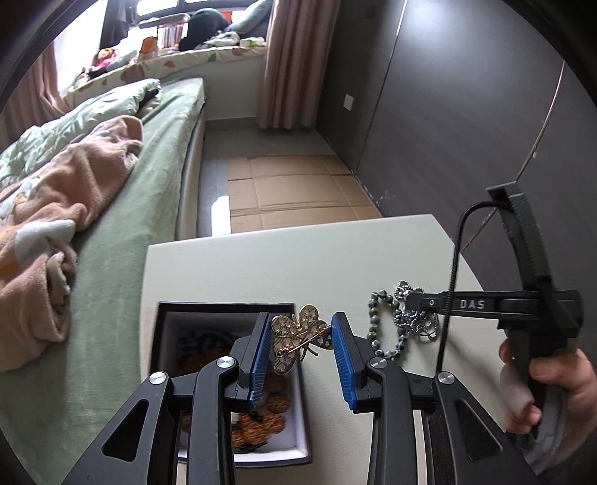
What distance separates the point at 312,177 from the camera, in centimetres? Approx. 115.1 centimetres.
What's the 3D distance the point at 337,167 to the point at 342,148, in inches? Approx. 5.7 inches.
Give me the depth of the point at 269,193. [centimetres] Approx. 102.0 centimetres.
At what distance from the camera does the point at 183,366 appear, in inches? Approx. 5.8 inches.
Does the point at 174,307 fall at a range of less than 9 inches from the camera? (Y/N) Y.
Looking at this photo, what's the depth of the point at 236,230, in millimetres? Approx. 860 millimetres.
